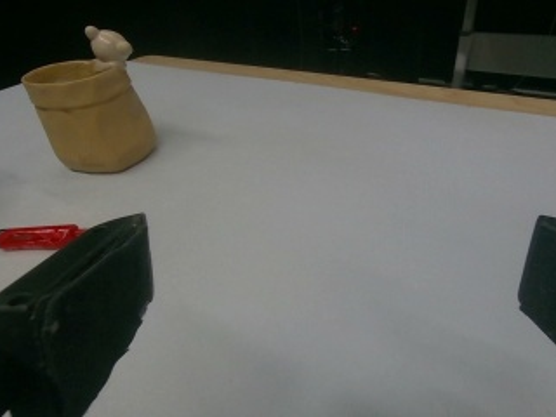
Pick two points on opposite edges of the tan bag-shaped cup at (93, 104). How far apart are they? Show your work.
Physical size ≈ 7.6 cm
Opposite edges: (44, 127), (132, 86)
Size in pixels = sqrt((132 - 44)^2 + (127 - 86)^2) = 97 px
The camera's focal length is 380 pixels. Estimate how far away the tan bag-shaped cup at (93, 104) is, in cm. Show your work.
Distance = focal length * physical size / size in pixels = 380 * 7.6 / 97 = 29.8 cm
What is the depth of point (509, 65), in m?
1.50
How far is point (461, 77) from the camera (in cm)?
159.6
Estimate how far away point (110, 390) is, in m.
0.16
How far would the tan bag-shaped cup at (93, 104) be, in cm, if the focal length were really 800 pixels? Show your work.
Distance = focal length * physical size / size in pixels = 800 * 7.6 / 97 = 62.7 cm
